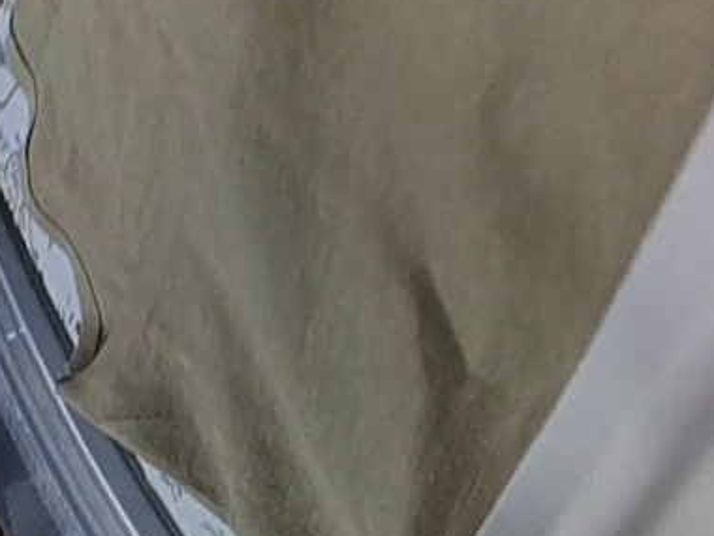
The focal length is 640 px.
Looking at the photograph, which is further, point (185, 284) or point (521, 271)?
point (185, 284)

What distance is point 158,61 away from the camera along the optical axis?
0.111 metres

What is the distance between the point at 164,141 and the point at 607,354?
8.8 centimetres

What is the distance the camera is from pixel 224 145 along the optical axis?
10.1 cm

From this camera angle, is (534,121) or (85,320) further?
(85,320)

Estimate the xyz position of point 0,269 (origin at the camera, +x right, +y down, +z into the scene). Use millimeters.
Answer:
(-149, -2, 242)

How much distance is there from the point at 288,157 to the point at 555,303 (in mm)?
44

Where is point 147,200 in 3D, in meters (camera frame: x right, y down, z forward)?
(-0.042, -0.014, 0.125)

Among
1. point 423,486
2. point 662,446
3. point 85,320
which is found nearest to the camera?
point 662,446

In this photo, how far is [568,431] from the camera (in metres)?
0.067

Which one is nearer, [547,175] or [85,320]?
[547,175]

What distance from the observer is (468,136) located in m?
0.069

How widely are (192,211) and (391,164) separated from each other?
4.9 centimetres

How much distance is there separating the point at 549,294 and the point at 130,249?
3.90 inches

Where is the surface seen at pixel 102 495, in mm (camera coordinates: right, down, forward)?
(-97, 82, 216)

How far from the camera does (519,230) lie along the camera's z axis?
66mm

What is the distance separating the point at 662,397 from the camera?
0.058 m

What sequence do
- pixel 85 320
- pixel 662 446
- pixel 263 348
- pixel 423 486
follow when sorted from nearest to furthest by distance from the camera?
pixel 662 446 → pixel 423 486 → pixel 263 348 → pixel 85 320

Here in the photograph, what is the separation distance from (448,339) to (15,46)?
0.561 ft

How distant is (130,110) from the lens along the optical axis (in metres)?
0.123

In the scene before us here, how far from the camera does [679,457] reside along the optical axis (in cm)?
5.8

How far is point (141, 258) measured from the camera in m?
0.132
